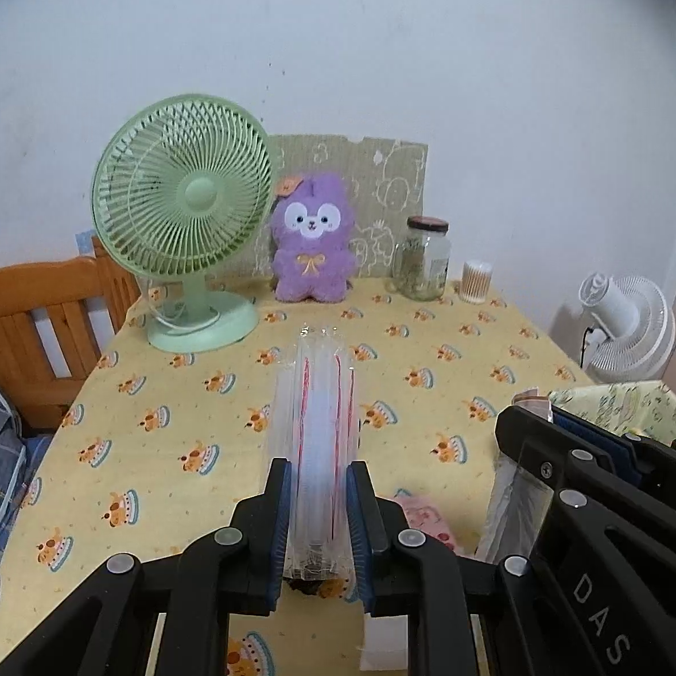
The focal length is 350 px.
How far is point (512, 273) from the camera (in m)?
0.70
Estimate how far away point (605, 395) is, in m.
0.23
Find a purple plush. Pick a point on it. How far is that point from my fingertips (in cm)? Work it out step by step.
Where the fingertips would meet: pixel (314, 470), depth ≈ 13.1 cm
Purple plush: pixel (312, 221), depth ≈ 52.6 cm
Forward = object depth - fingertip depth = 52.6 - 13.1 = 39.5 cm
Right of the fingertips ≈ -0.4 cm
Down from the fingertips ≈ -28.4 cm
Distance = √(forward² + right² + down²) = √(39.5² + (-0.4)² + (-28.4)²) = 48.7 cm
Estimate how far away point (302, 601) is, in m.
0.20
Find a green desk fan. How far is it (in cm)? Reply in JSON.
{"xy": [182, 190], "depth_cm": 29.8}
